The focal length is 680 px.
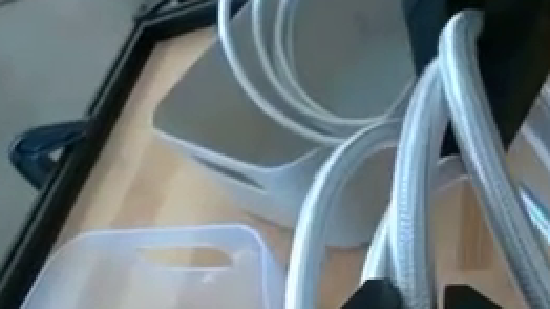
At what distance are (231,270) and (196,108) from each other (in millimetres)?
99

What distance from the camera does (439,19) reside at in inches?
6.03

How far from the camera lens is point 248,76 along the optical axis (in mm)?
432

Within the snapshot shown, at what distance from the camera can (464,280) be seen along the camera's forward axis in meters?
0.32

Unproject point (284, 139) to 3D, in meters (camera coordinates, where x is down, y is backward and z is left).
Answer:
(-0.009, -0.437, -0.007)

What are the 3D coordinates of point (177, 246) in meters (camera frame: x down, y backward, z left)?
(0.061, -0.451, 0.062)

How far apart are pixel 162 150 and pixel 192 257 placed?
126 mm

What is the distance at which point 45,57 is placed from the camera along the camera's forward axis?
323.4 centimetres

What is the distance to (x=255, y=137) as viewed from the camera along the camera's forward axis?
17.13 inches

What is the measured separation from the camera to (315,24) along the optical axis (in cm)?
46.3

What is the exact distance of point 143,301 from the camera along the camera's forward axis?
0.43m

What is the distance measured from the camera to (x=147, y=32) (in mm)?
660

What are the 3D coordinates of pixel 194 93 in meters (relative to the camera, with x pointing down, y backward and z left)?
(-0.036, -0.421, 0.047)

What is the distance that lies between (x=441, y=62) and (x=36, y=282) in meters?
0.44

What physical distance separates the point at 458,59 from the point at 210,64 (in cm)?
31.7

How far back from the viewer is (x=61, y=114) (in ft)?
9.13
